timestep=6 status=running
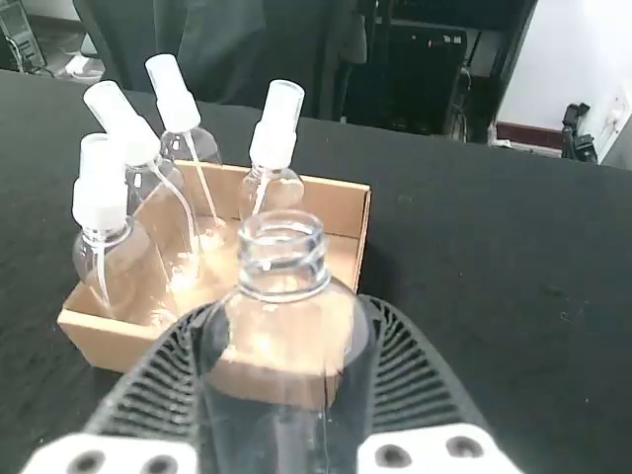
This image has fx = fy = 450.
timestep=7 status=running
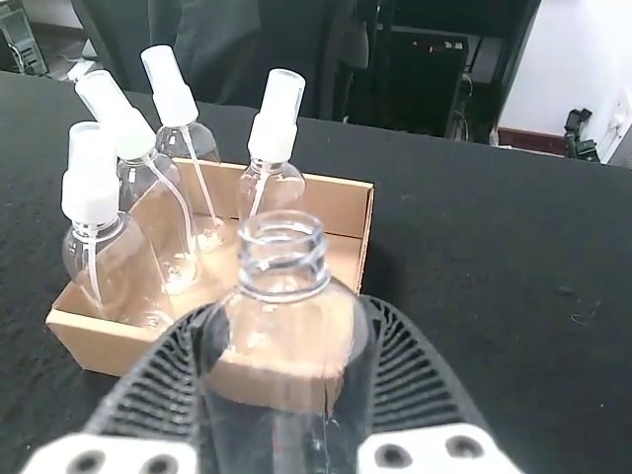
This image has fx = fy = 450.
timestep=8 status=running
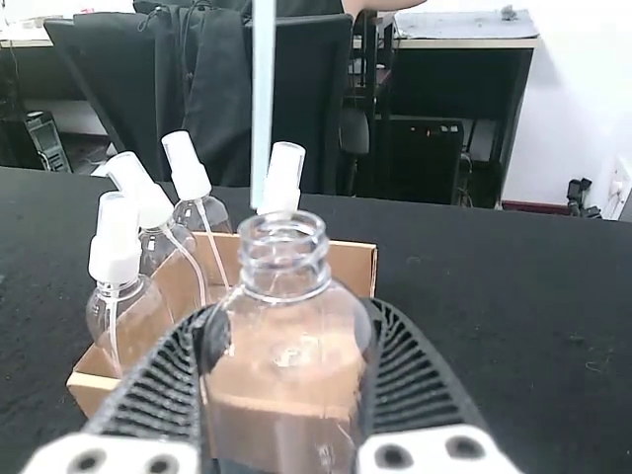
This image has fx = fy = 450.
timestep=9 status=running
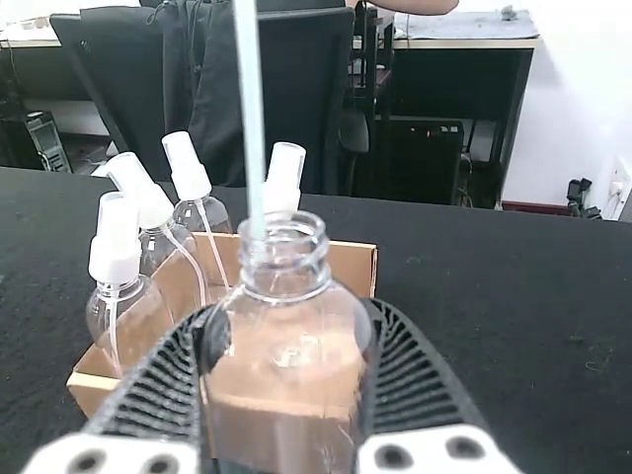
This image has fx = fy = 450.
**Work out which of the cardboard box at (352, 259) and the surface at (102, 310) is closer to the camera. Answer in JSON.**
{"answer": "surface at (102, 310)"}

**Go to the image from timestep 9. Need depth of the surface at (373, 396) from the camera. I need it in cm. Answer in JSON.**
{"answer_cm": 9.1}

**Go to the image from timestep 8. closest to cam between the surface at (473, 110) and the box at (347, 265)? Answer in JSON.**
{"answer": "box at (347, 265)"}

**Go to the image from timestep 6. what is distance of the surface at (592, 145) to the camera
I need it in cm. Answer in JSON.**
{"answer_cm": 106.6}

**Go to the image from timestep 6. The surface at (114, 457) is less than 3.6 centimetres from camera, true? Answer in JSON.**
{"answer": false}

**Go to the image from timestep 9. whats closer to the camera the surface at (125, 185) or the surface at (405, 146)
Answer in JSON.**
{"answer": "surface at (125, 185)"}

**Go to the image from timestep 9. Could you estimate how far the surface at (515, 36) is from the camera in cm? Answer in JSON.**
{"answer_cm": 152.0}

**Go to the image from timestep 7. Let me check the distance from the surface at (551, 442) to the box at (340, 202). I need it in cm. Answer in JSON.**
{"answer_cm": 18.6}

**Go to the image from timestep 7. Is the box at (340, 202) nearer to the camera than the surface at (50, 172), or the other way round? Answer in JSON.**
{"answer": "box at (340, 202)"}

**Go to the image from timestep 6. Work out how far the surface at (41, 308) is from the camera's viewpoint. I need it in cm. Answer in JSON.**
{"answer_cm": 30.2}

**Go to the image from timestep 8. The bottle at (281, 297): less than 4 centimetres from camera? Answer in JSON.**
{"answer": false}

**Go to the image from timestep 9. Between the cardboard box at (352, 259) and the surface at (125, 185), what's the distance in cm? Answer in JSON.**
{"answer_cm": 16.3}

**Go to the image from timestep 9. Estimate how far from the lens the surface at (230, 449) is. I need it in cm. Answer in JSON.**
{"answer_cm": 10.6}

